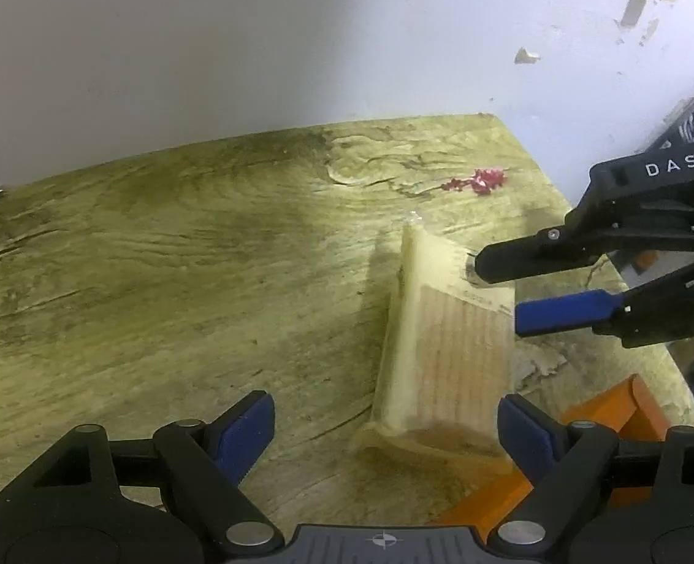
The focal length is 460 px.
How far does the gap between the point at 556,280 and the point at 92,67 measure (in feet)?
0.995

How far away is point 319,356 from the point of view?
0.212 m

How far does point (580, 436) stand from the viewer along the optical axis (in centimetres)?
8.7

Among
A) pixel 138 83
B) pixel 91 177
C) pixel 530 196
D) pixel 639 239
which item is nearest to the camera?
pixel 639 239

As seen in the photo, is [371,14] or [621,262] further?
[621,262]

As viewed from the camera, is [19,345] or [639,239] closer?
[639,239]

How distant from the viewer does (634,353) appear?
0.273 m

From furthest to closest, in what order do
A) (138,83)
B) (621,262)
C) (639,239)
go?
(621,262) → (138,83) → (639,239)

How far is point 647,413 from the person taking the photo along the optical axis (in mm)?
183

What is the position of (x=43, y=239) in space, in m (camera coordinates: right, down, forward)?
(-0.158, -0.022, 0.200)

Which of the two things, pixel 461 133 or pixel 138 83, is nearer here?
pixel 138 83

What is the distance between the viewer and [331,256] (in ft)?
0.802

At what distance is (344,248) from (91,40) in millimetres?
172

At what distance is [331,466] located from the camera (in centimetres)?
18.6

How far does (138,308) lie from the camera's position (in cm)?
19.9

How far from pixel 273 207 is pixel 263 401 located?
14.6 centimetres

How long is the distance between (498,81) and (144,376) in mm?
332

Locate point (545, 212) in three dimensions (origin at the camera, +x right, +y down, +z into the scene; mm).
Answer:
(149, -54, 323)

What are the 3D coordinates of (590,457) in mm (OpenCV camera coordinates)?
(47, 35, 77)

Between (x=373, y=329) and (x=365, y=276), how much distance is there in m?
0.031

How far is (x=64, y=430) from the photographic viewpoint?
6.29 inches

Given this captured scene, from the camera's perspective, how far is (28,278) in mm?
187

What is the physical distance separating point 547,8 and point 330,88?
17.9cm
